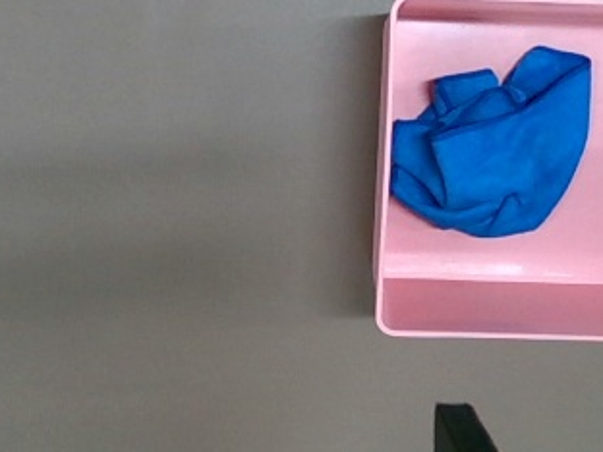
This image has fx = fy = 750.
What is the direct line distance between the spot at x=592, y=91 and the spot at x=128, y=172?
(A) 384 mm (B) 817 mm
A
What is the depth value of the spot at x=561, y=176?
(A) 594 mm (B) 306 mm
A
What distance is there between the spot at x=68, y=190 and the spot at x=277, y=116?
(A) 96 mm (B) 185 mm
B
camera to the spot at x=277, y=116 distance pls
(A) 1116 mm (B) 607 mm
B
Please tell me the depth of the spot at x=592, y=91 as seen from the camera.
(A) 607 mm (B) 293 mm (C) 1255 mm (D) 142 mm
A
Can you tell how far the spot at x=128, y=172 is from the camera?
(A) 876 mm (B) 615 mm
B
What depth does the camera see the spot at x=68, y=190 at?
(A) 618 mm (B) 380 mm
A
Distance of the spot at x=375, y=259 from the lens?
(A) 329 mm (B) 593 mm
B
